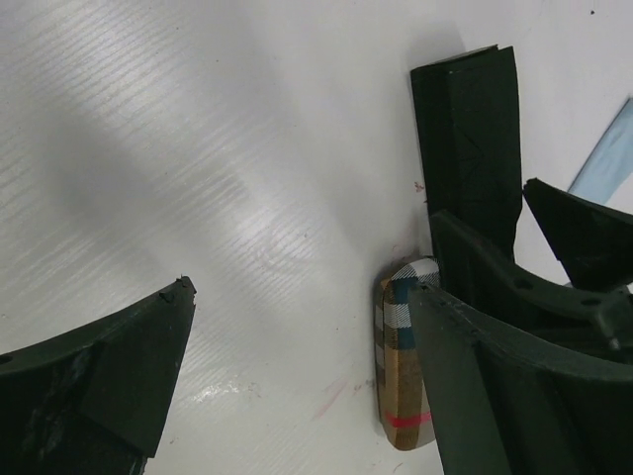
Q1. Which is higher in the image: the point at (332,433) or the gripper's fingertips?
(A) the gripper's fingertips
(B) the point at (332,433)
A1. A

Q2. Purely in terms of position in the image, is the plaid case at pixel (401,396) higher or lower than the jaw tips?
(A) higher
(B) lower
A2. B

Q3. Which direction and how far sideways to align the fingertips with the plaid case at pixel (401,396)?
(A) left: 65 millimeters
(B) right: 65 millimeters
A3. B

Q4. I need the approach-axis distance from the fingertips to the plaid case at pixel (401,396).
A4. 10 millimeters

